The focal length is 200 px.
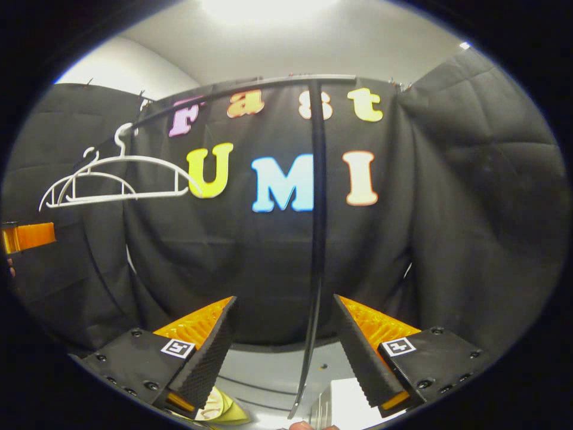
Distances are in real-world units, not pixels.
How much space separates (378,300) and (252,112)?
5.056ft

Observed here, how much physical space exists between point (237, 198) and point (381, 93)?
1.19 meters

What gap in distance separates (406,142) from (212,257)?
4.520ft

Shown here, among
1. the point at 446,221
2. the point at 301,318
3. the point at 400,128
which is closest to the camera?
the point at 446,221

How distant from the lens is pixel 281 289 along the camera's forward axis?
1072mm

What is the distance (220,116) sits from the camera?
3.144ft

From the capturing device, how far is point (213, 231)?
40.94 inches

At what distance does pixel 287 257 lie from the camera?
3.417ft

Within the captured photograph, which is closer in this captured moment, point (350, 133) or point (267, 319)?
point (350, 133)

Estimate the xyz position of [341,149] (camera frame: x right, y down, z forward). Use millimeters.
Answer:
(295, -401, 944)

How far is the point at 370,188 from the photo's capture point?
3.153 feet

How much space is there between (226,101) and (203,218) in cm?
83.6

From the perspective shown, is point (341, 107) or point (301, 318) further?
point (301, 318)

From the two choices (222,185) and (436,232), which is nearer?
(436,232)

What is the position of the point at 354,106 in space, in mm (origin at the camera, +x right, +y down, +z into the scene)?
(403, -728, 904)

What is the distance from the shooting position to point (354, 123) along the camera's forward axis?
3.019ft

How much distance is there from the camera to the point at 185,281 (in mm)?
1092

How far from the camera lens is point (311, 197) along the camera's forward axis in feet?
3.24

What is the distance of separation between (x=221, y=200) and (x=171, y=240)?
46.7cm

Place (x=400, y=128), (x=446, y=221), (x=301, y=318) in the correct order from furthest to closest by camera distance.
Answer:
(x=301, y=318) → (x=400, y=128) → (x=446, y=221)

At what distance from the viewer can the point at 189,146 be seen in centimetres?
99.1

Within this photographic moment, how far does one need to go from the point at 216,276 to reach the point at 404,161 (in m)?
1.36

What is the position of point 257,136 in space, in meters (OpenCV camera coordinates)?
(-0.158, -0.492, 0.962)
